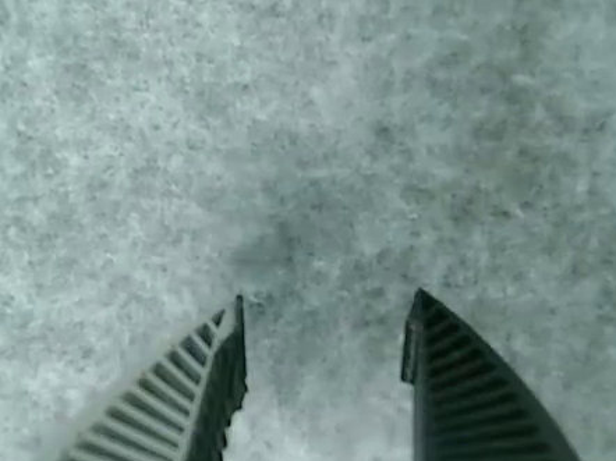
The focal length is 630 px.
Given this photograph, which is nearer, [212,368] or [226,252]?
[212,368]

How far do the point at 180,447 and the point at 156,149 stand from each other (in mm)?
64

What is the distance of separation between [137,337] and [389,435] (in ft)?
0.195

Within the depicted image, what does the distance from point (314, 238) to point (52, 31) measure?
0.066m

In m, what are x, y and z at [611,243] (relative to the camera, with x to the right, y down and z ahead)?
(0.066, 0.003, 0.140)

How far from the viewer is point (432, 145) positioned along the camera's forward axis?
133mm

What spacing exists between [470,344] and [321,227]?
40 mm

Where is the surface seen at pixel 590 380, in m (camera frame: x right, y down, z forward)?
(0.064, 0.034, 0.144)

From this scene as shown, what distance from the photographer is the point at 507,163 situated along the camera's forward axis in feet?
0.445

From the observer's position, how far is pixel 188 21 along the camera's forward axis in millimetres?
126

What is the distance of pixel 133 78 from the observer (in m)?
0.126

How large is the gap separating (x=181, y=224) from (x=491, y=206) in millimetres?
66

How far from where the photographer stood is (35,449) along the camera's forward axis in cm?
13.5

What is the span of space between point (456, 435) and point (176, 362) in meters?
0.047

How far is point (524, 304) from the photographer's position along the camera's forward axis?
141 millimetres

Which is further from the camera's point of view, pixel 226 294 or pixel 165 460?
pixel 226 294

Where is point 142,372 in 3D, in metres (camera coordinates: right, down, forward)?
(-0.027, 0.023, 0.101)

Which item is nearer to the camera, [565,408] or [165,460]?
[165,460]

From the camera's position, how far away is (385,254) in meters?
0.136

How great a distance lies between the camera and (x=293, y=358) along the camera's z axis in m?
0.137

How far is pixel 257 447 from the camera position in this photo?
0.140 metres
